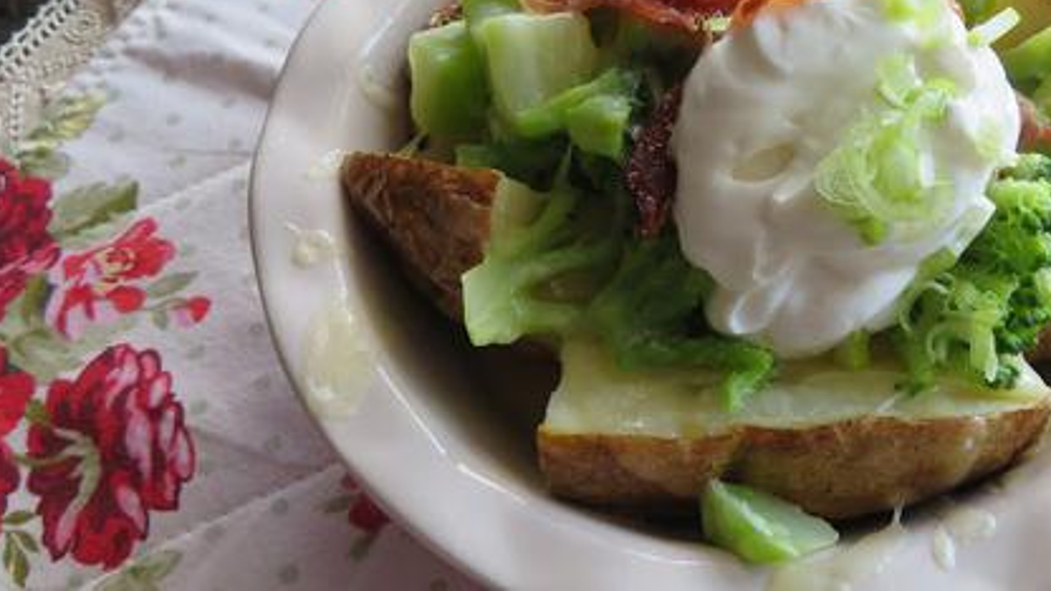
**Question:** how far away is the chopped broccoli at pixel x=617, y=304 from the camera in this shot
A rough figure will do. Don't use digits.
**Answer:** Thirty-eight centimetres

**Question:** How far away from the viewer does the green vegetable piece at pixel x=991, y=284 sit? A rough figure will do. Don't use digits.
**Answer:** Thirty-eight centimetres

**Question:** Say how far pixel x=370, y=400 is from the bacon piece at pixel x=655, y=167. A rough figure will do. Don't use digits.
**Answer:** Seven centimetres

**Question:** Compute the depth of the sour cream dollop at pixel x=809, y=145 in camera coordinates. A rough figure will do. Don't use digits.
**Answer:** Thirty-seven centimetres

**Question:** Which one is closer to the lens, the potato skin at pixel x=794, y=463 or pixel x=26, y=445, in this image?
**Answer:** The potato skin at pixel x=794, y=463

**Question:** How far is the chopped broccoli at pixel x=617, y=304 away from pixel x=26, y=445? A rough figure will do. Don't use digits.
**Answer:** Fifteen centimetres

